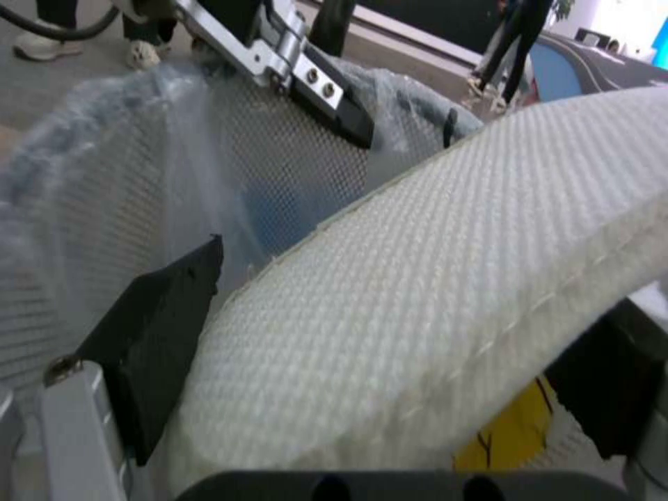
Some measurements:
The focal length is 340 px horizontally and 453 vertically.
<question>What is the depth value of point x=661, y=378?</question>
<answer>Approx. 2.8 inches</answer>
